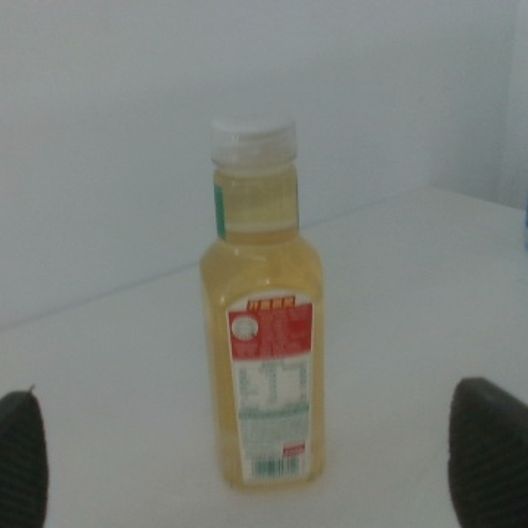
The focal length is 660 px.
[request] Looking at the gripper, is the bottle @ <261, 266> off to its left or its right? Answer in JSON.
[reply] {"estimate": "right"}
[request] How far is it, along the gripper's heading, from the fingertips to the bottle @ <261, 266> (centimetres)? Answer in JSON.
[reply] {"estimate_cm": 18.8}
